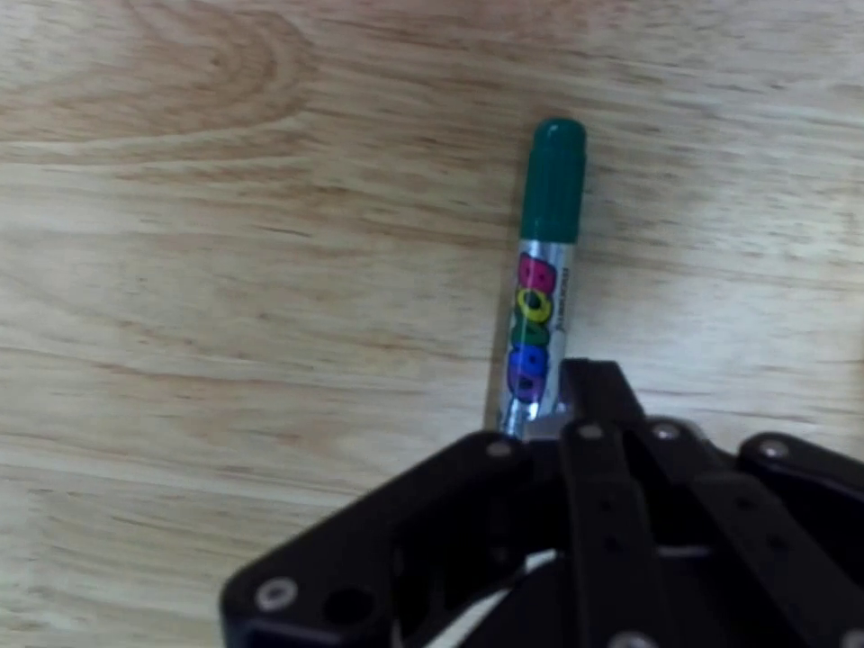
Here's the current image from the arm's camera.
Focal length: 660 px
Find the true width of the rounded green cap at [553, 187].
Just about 1.5 cm.

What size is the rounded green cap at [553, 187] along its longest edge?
My estimate is 3.4 cm.

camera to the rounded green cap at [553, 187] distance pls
Roughly 18.0 cm from the viewpoint.

